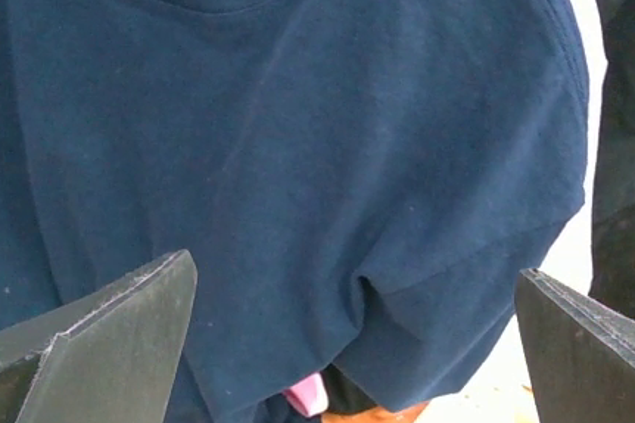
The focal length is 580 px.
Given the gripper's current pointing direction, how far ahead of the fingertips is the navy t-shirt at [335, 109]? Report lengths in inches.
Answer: That'd be 4 inches.
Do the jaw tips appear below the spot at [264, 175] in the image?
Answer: Yes.
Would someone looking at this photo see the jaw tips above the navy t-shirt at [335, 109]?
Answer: No.
